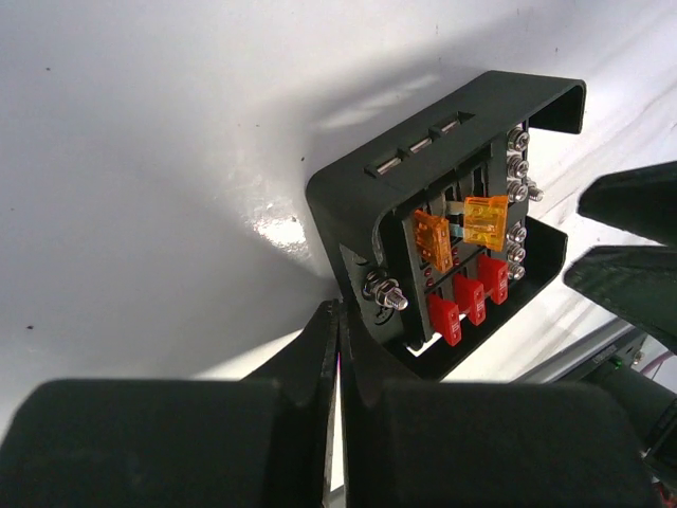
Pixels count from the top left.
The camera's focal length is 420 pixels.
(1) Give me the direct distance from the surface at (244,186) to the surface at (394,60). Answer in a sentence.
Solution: Measured in 3D, the distance from the surface at (244,186) to the surface at (394,60) is 58 millimetres.
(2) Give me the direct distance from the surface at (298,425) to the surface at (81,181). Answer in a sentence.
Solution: Measured in 3D, the distance from the surface at (298,425) to the surface at (81,181) is 79 millimetres.
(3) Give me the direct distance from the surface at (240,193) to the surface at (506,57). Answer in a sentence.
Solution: Measured in 3D, the distance from the surface at (240,193) to the surface at (506,57) is 109 millimetres.
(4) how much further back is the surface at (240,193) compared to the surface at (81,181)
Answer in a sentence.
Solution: Compared with the surface at (81,181), the surface at (240,193) is farther from the lens by 23 millimetres.
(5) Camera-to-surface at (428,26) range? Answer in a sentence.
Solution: From the viewpoint of this photo, the surface at (428,26) is 124 millimetres away.
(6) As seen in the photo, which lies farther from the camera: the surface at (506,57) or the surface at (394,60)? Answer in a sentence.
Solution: Between the surface at (506,57) and the surface at (394,60), the one lying at greater depth is the surface at (506,57).
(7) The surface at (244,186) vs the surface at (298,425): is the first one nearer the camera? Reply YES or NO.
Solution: NO
